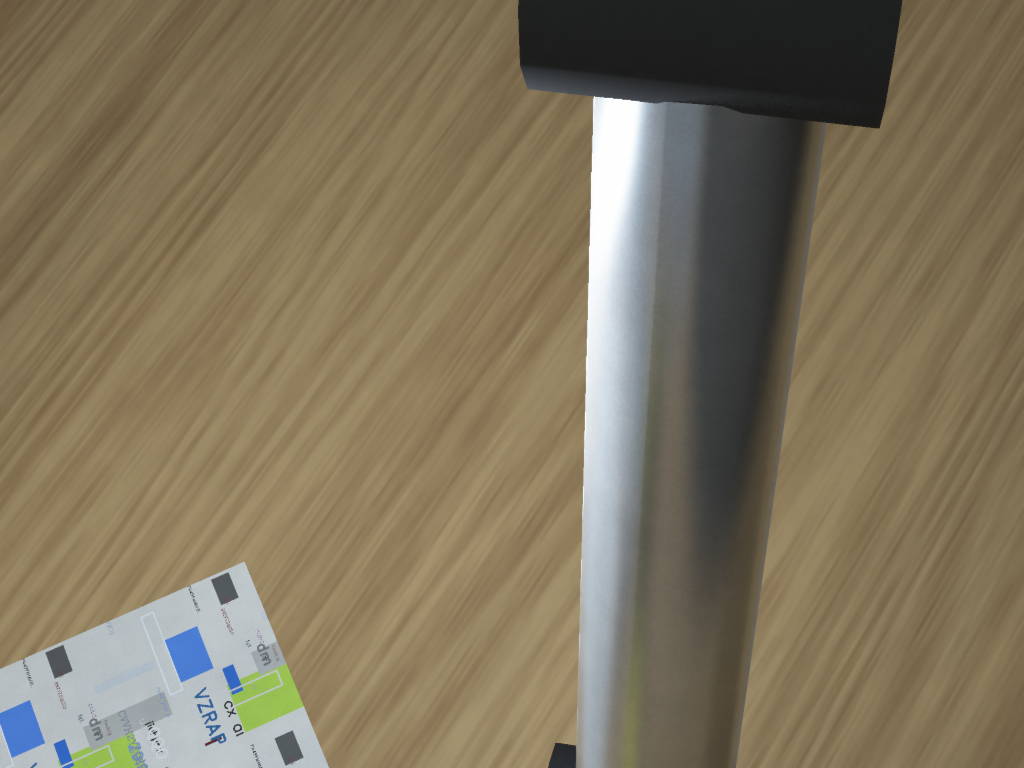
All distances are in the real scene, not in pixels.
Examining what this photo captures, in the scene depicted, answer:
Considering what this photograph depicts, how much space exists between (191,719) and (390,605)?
0.313 feet

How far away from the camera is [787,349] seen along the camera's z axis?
18.28 inches

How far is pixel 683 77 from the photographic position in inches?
15.00

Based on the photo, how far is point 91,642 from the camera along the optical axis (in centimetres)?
85.6

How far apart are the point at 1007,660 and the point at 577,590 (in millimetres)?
180

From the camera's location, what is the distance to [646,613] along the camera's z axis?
0.523 metres

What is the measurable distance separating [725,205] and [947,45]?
567 mm

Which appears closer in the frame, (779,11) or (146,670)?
(779,11)

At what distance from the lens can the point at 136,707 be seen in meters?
0.843

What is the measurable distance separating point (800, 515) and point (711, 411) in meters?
0.406

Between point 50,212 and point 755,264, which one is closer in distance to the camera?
point 755,264

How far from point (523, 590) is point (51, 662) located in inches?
7.99

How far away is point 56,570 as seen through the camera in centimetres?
87.0

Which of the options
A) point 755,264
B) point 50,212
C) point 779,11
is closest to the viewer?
point 779,11

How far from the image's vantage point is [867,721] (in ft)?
2.690

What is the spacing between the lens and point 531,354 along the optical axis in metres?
0.895

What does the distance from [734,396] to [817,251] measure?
1.506 ft

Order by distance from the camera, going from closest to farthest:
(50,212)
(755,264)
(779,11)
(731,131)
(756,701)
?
(779,11) < (731,131) < (755,264) < (756,701) < (50,212)

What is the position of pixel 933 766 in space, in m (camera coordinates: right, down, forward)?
(0.170, 0.154, 0.811)

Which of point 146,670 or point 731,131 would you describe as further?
point 146,670

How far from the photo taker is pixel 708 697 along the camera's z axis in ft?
1.817

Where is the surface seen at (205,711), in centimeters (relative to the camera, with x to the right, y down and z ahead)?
(-12.8, 13.7, 84.0)

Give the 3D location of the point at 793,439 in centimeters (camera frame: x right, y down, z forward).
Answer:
(12.2, 2.4, 87.1)
